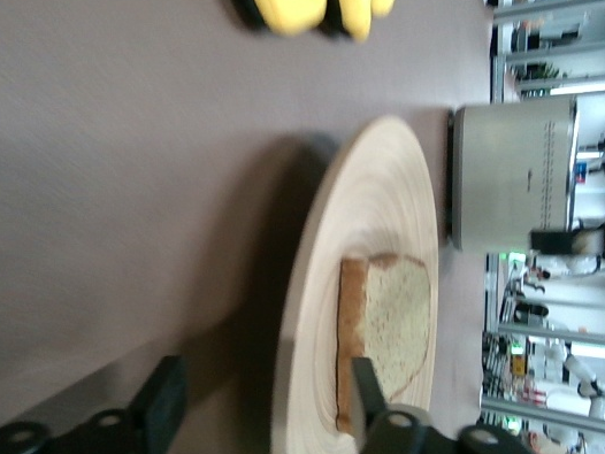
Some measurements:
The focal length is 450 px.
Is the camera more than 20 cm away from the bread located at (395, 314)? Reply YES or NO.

YES

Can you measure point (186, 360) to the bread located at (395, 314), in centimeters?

Best guess: 19.8 cm.

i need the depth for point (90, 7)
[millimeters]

It's roughly 140 mm from the lens.

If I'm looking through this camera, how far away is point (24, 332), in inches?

About 4.9 in from the camera.

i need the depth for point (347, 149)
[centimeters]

23.0 cm.

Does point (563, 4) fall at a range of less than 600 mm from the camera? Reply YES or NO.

NO

